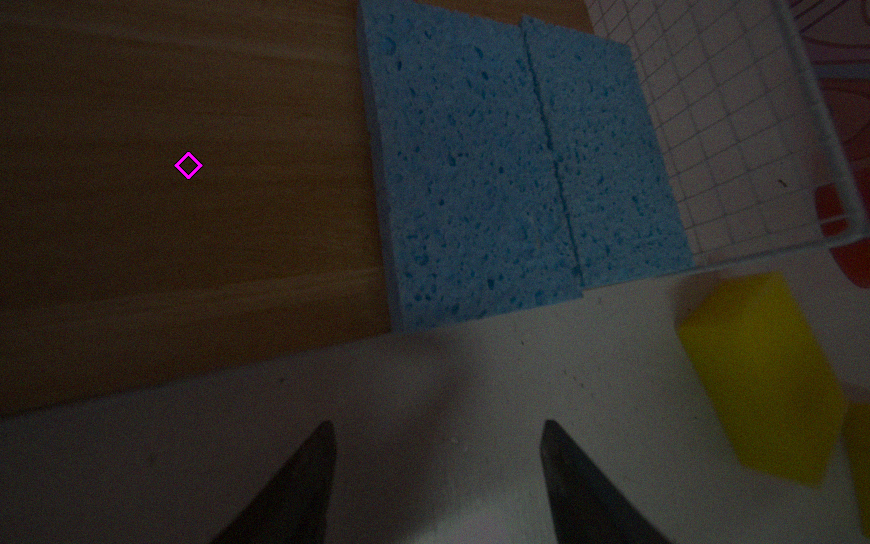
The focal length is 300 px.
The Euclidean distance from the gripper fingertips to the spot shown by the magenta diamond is 4.3 inches.
